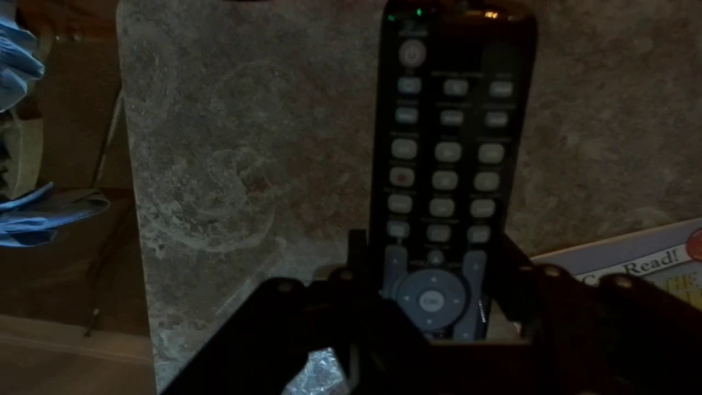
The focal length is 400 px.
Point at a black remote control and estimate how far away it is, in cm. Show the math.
Location: (457, 44)
Edges: (373, 162), (513, 174)
Apparent size = sqrt((513 - 373)**2 + (174 - 162)**2) = 141 px
Physical size ~ 4.7 cm
Distance from the camera = focal length * physical size / apparent size = 400 * 4.7 / 141 = 13.3 cm
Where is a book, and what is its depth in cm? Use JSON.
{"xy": [654, 254], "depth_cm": 28.3}
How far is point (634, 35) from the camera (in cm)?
25.4
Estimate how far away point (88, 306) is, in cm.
107.2
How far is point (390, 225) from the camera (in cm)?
14.3
